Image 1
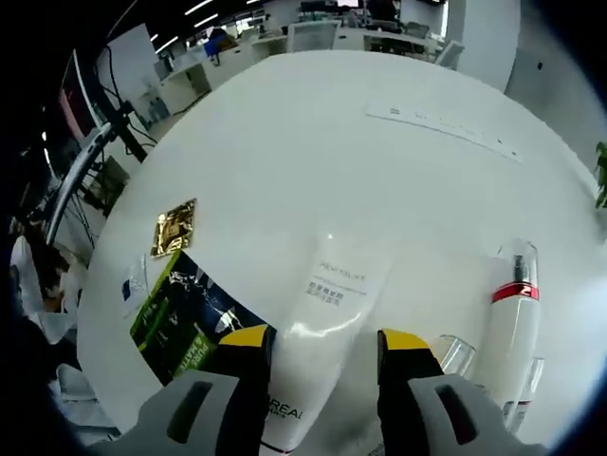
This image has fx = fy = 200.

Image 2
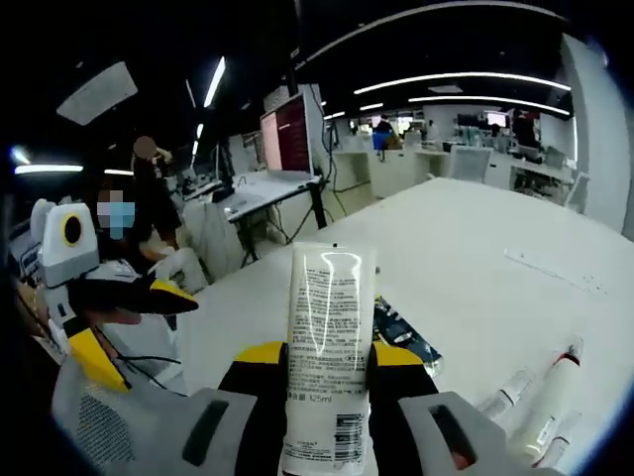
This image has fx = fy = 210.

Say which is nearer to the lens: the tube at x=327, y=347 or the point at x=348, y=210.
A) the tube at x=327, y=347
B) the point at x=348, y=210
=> A
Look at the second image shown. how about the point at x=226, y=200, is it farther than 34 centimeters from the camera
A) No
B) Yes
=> B
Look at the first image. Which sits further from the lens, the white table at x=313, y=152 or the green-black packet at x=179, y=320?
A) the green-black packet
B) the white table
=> B
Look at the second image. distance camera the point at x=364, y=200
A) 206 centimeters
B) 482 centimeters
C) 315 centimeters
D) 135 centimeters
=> C
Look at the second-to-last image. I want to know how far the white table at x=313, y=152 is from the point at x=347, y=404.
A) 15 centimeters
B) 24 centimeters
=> B
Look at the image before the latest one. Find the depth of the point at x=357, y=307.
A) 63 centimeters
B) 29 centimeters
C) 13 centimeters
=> C
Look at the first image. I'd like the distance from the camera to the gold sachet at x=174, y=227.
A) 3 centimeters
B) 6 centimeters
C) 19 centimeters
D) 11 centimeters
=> C
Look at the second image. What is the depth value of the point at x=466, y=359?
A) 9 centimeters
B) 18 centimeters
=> B
